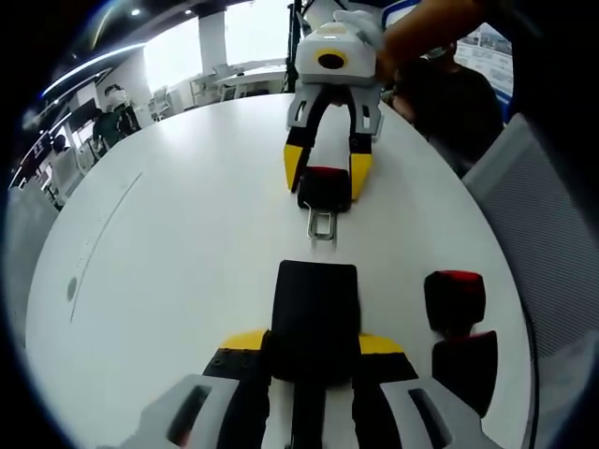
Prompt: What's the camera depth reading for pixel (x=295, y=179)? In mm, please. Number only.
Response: 197

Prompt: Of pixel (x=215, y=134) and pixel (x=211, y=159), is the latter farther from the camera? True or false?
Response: false

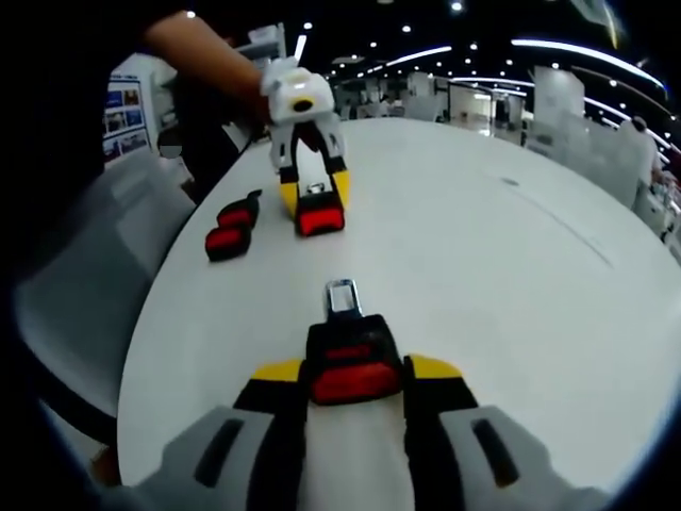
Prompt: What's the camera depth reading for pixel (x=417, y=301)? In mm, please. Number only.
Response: 163

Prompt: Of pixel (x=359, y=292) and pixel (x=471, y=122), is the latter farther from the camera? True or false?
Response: true

